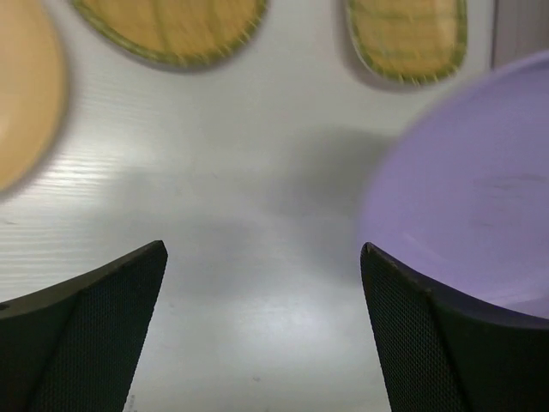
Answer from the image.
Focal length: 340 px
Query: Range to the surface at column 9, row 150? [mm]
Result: about 241 mm
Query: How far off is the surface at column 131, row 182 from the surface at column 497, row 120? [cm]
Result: about 27 cm
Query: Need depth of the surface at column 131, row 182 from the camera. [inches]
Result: about 11 in
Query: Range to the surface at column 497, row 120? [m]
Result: about 0.18 m
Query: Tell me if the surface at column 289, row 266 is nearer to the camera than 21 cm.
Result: nope
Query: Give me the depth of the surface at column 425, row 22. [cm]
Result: about 39 cm
